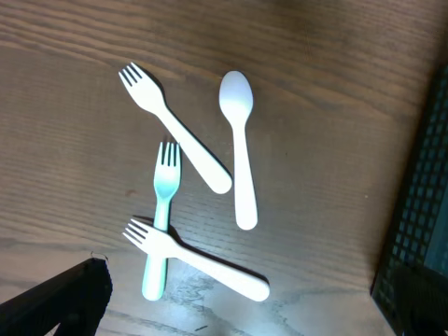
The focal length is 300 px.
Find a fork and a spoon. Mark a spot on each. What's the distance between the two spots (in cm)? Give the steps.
Fork: at (149, 238), depth ≈ 30.2 cm
Spoon: at (235, 88), depth ≈ 30.4 cm
Offset across the image ≈ 17.3 cm
Depth offset = 30.4 - 30.2 = 0.2 cm
Distance = √(offset across the image² + depth offset²) = √(17.3² + 0.2²) = 17.3 cm
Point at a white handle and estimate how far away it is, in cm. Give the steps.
Pixel: (214, 174)
Opposite edges: (164, 112), (227, 191)
Size in pixels = √((227 - 164)² + (191 - 112)²) = 101 px
True size ≈ 10.1 cm
Distance from the camera = focal length × true size / size in pixels = 300 × 10.1 / 101 = 30.0 cm
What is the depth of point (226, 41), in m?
0.308
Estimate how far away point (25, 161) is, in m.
0.303
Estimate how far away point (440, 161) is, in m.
0.261
